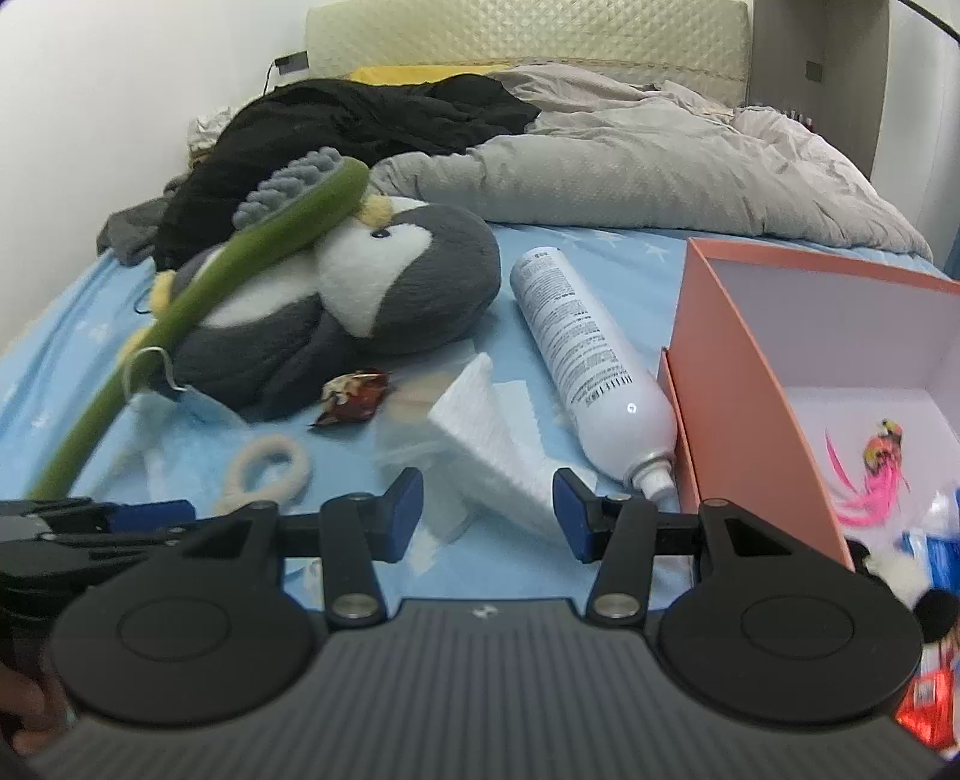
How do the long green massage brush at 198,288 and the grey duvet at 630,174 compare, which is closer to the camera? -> the long green massage brush
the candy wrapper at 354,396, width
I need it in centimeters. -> 4.8 centimeters
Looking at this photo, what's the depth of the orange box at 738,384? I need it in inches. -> 6.8 inches
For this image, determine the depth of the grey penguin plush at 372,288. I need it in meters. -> 0.294 meters
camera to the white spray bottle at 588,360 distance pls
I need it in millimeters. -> 270 millimeters
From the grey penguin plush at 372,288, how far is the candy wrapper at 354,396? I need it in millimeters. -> 75 millimeters
